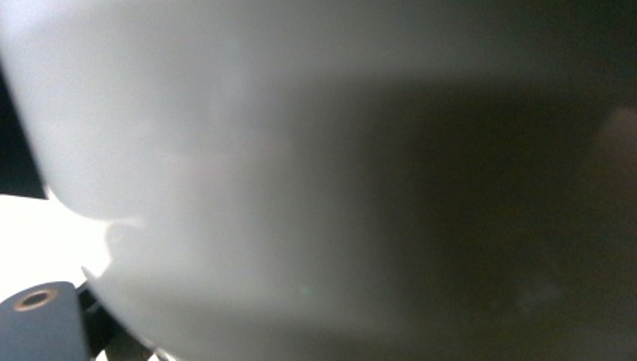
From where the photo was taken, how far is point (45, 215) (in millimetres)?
431

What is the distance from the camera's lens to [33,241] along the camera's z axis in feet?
1.27

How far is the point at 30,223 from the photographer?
0.42 metres

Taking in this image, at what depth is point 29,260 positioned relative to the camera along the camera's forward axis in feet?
1.18
